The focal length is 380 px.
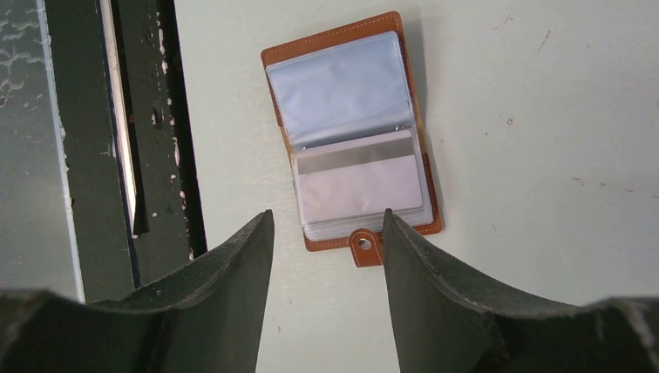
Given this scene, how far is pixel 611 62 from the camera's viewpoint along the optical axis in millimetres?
240

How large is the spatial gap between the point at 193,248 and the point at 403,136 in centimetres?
19.9

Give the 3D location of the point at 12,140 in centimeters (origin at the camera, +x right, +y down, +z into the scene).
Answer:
(-31.0, -4.5, 36.3)

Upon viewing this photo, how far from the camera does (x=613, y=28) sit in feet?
0.782

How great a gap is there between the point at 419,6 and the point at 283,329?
0.884 ft

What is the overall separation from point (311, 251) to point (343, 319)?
5.8cm

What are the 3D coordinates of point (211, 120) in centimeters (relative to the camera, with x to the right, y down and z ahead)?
(-9.9, -5.5, 31.4)

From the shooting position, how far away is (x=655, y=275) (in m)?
0.240

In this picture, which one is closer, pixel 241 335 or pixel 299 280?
pixel 241 335

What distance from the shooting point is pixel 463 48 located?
0.858ft

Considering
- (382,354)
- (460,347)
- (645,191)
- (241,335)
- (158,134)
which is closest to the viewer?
(460,347)

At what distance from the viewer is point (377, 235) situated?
26.0cm

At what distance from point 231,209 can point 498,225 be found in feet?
0.676

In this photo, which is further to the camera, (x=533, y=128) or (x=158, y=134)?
(x=158, y=134)

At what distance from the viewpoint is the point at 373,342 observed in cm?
28.9

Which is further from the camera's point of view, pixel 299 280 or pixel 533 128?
pixel 299 280

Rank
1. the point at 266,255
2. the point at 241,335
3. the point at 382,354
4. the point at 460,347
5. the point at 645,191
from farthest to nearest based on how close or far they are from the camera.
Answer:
the point at 382,354 > the point at 645,191 > the point at 266,255 > the point at 241,335 > the point at 460,347

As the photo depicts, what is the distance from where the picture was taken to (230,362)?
0.282 feet

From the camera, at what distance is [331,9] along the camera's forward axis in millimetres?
283

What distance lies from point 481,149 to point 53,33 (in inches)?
15.38

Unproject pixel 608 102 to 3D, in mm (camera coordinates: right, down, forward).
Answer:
(182, -55, 241)

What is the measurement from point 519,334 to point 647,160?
265 mm

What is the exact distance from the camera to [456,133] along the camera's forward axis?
266mm
